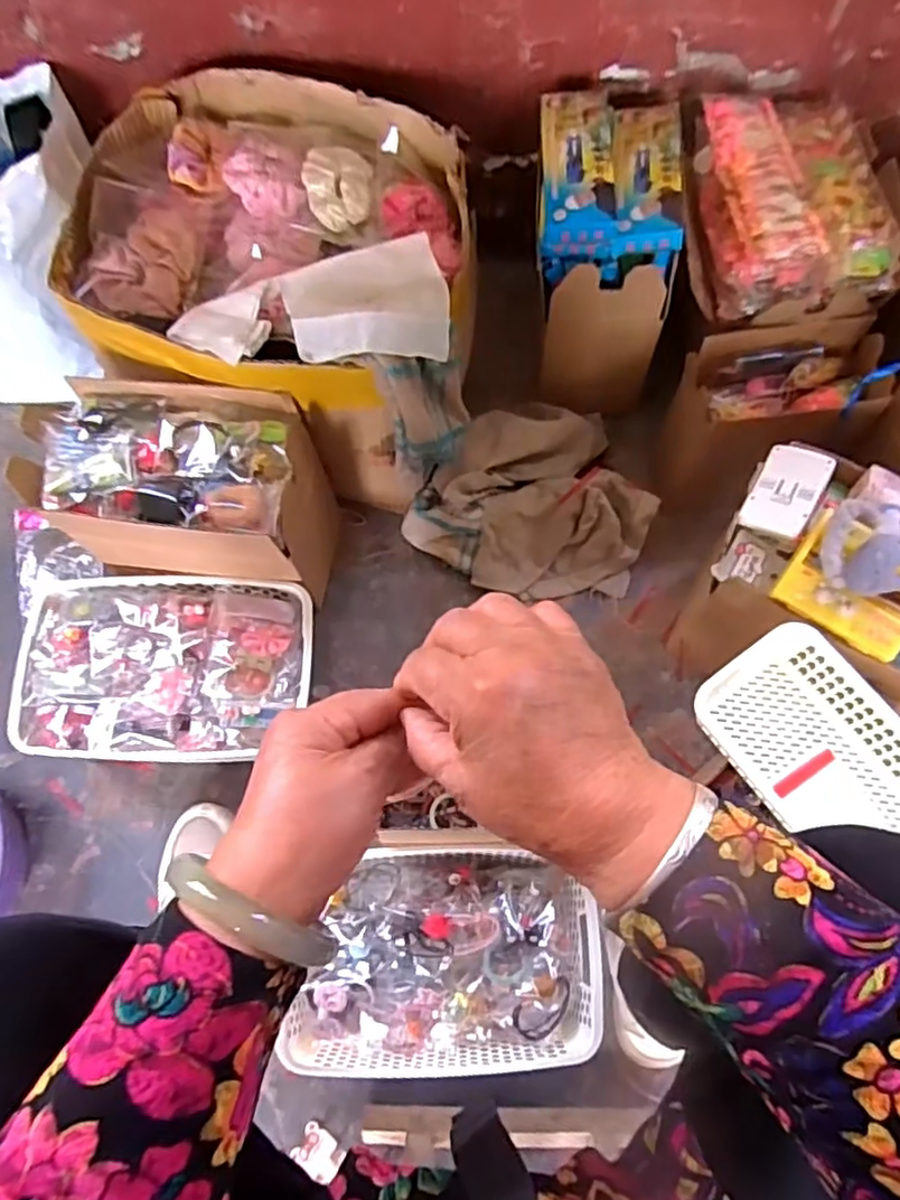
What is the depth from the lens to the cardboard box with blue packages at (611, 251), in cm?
81.3
